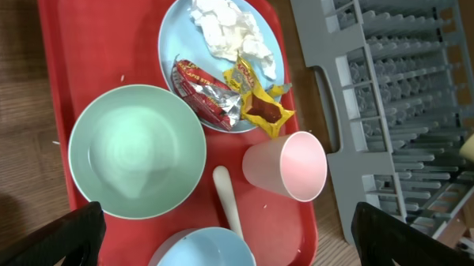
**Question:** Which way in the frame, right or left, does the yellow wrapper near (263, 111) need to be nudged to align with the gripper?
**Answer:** left

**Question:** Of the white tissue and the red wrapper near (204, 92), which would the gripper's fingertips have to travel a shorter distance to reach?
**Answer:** red wrapper

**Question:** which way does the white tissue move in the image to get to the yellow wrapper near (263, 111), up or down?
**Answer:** down

